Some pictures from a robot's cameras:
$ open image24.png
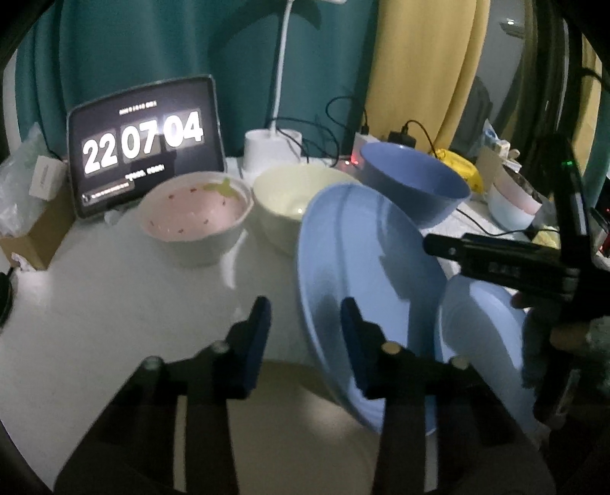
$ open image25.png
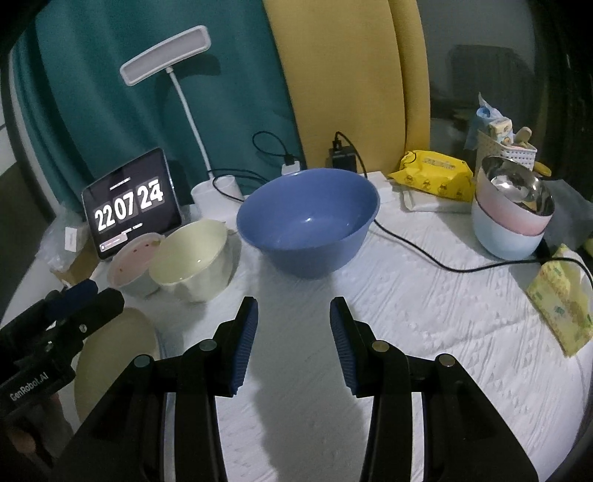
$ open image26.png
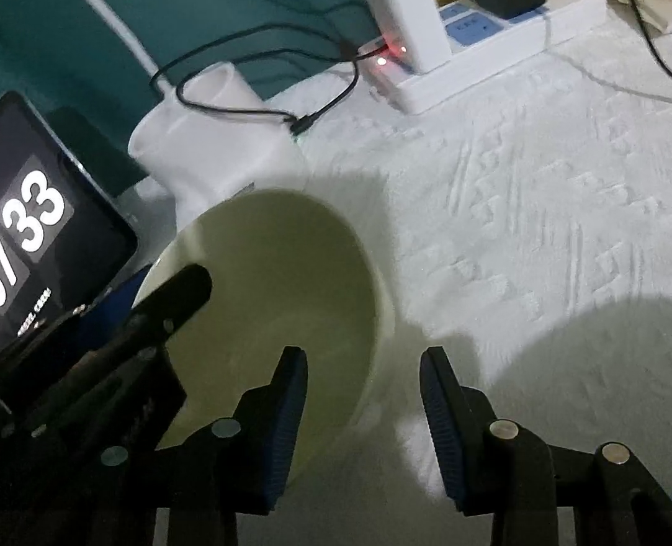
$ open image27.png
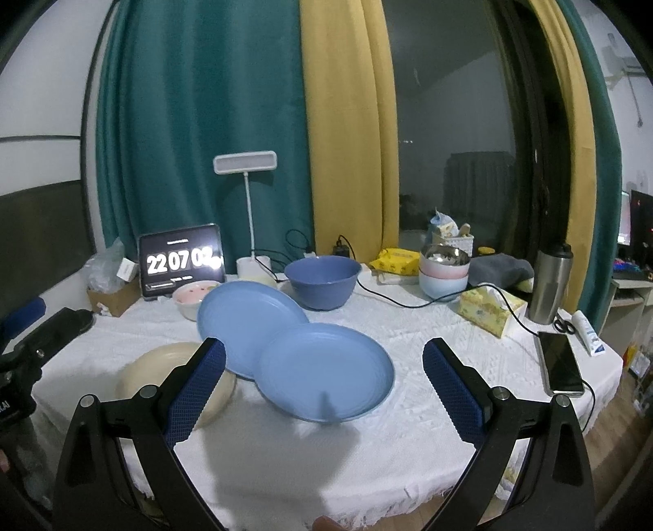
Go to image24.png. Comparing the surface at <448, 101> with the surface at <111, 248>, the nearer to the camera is the surface at <111, 248>.
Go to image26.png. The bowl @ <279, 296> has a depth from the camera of 185 mm.
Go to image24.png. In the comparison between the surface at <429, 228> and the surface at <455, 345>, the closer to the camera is the surface at <455, 345>.
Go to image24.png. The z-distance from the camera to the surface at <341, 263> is 161 mm.
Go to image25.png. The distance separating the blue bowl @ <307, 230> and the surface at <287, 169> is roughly 101 mm.
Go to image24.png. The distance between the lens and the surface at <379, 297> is 172 mm.
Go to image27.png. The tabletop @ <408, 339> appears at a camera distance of 405 mm.
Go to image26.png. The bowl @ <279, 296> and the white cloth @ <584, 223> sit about 151 mm from each other.
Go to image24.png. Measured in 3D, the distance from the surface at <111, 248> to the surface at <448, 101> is 626 mm.
